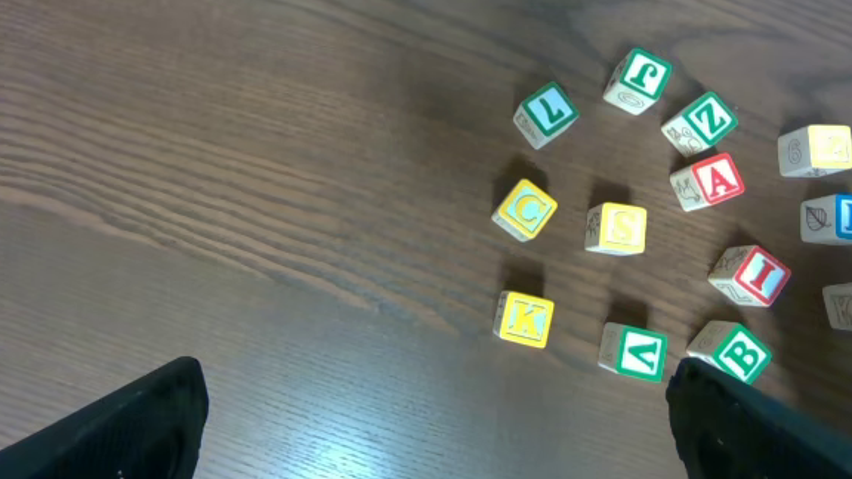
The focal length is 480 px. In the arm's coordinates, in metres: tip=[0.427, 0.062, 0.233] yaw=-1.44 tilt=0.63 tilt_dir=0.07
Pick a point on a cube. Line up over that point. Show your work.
Cube: at (709, 184)
Going straight down, the gripper lands at: (415, 324)
Offset right in the image: about 0.194 m
Offset up in the image: about 0.096 m
Image right, in the arm's axes = (cos(yaw), sin(yaw)) = (cos(-1.44), sin(-1.44)) = (0.130, -0.991)
Image up, in the arm's axes = (-sin(yaw), cos(yaw)) = (0.991, 0.130)
Move = offset right * image right + offset up * image up = 0.194 * (0.130, -0.991) + 0.096 * (0.991, 0.130) = (0.120, -0.180) m
Target = tip + move = (0.427, 0.062) + (0.120, -0.180) = (0.547, -0.118) m
Distance to move = sqrt(0.120^2 + (-0.180)^2) = 0.216 m
Lined up before moving (within 0.02 m)? 0.216 >= 0.02, so no
